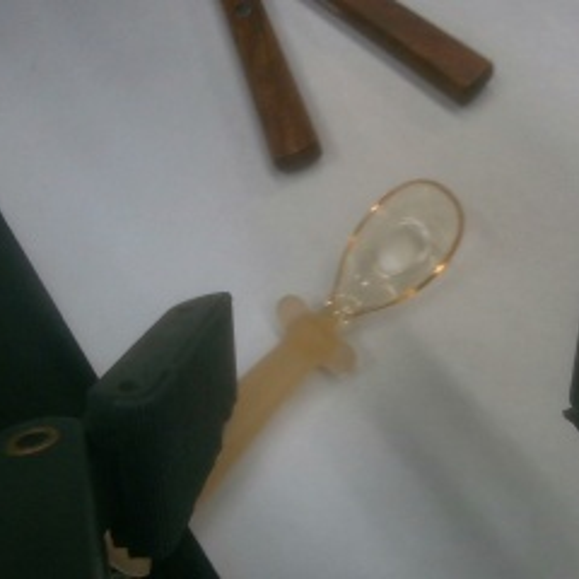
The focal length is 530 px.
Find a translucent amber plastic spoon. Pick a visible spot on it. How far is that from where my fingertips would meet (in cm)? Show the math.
Where the fingertips would meet: at (397, 320), depth ≈ 11.2 cm
Translucent amber plastic spoon: at (404, 237), depth ≈ 16.3 cm
Ahead = object depth - fingertip depth = 16.3 - 11.2 = 5.1 cm
Right of the fingertips ≈ 0.6 cm
Down from the fingertips ≈ -2.3 cm
Total distance = √(ahead² + right² + down²) = √(5.1² + 0.6² + (-2.3)²) = 5.6 cm
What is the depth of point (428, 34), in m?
0.17
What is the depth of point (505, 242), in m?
0.16
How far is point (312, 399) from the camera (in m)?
0.15
